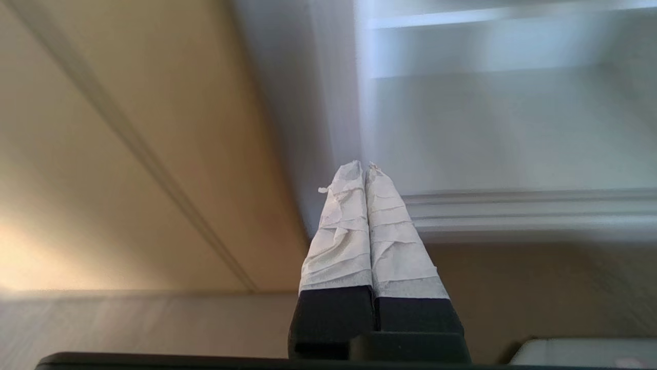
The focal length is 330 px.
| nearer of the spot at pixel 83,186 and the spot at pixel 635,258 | The spot at pixel 83,186 |
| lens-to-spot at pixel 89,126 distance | 14.5 inches |
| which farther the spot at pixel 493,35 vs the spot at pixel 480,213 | The spot at pixel 493,35 |
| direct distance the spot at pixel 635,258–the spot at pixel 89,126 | 42.4 inches |
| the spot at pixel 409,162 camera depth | 36.0 inches |
